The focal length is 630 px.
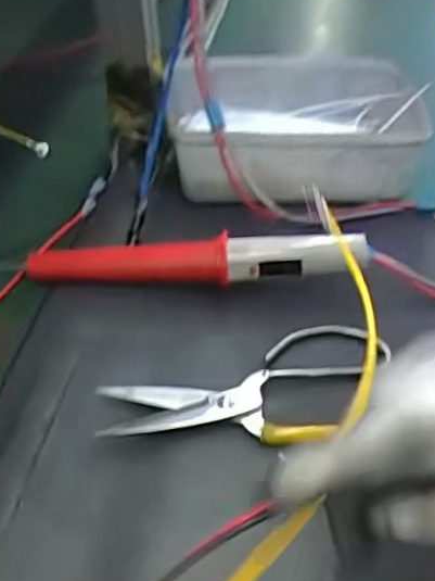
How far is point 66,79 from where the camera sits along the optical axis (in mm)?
768

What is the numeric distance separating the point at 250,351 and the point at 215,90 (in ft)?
1.046

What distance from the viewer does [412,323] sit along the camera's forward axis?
0.487m

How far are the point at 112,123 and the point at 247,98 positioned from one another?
0.140 meters

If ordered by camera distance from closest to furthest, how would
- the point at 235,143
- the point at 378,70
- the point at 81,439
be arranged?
the point at 81,439, the point at 235,143, the point at 378,70

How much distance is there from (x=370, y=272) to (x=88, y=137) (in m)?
0.360

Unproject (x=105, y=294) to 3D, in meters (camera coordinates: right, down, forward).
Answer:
(-0.084, 0.005, 0.494)

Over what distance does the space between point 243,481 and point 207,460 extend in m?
0.026

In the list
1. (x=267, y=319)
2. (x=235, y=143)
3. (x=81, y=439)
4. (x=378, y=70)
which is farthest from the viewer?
(x=378, y=70)

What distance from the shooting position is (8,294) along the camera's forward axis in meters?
0.501

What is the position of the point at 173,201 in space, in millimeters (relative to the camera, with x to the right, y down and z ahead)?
(-37, -75, 578)

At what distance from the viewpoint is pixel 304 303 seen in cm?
46.5

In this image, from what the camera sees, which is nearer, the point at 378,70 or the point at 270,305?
the point at 270,305

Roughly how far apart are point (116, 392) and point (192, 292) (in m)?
0.107

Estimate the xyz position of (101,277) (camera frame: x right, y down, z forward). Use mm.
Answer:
(-86, -8, 494)

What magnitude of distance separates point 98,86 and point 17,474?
1.638 feet

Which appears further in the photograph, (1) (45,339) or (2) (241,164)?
(2) (241,164)

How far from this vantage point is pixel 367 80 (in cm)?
66.6

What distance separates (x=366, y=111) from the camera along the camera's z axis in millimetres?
649

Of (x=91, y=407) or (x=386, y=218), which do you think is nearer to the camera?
(x=91, y=407)

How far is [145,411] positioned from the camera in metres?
0.400

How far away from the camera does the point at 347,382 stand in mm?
419
